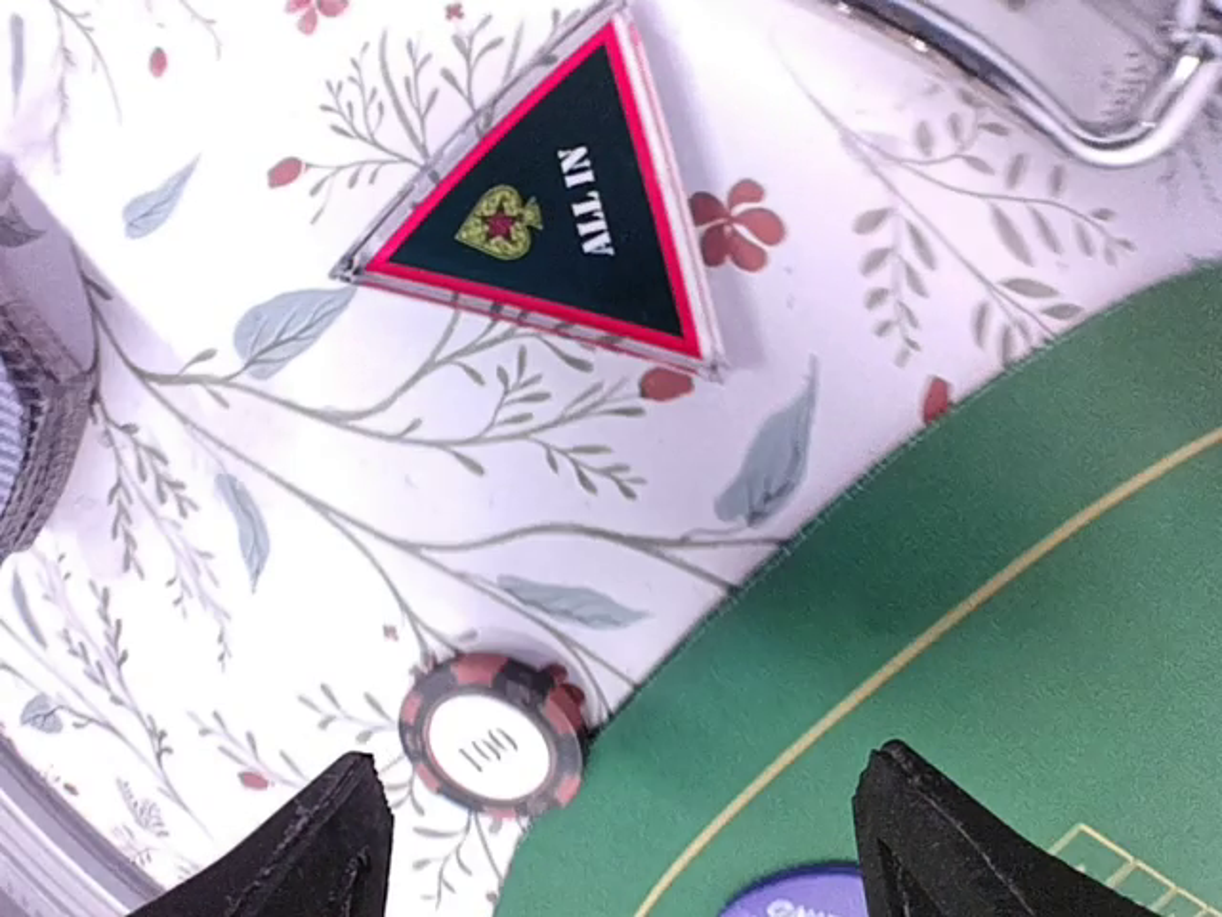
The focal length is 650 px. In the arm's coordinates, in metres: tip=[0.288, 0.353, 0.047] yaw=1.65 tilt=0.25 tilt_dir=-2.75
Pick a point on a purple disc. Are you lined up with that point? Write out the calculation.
Purple disc: pixel (821, 889)
Where the gripper would land: (633, 691)
Gap right in the image: about 0.046 m
Gap up in the image: about -0.061 m
Image right, in the arm's axes = (cos(yaw), sin(yaw)) = (cos(1.65), sin(1.65)) = (-0.079, 0.997)
Image up, in the arm's axes = (-sin(yaw), cos(yaw)) = (-0.997, -0.079)
Move = gap right * image right + gap up * image up = 0.046 * (-0.079, 0.997) + (-0.061) * (-0.997, -0.079) = (0.057, 0.051) m
New position = tip + move = (0.288, 0.353) + (0.057, 0.051) = (0.345, 0.404) m
Distance to move = sqrt(0.057^2 + 0.051^2) = 0.076 m
Lined up (within 0.02 m)? 0.076 >= 0.02, so no
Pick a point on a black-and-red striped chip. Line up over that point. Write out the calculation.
Black-and-red striped chip: pixel (493, 734)
Where the gripper would land: (633, 691)
Gap right in the image: about -0.027 m
Gap up in the image: about -0.009 m
Image right, in the arm's axes = (cos(yaw), sin(yaw)) = (cos(1.65), sin(1.65)) = (-0.079, 0.997)
Image up, in the arm's axes = (-sin(yaw), cos(yaw)) = (-0.997, -0.079)
Move = gap right * image right + gap up * image up = -0.027 * (-0.079, 0.997) + (-0.009) * (-0.997, -0.079) = (0.011, -0.026) m
New position = tip + move = (0.288, 0.353) + (0.011, -0.026) = (0.299, 0.327) m
Distance to move = sqrt(0.011^2 + (-0.026)^2) = 0.028 m
Lined up already (within 0.02 m)? 0.028 >= 0.02, so no
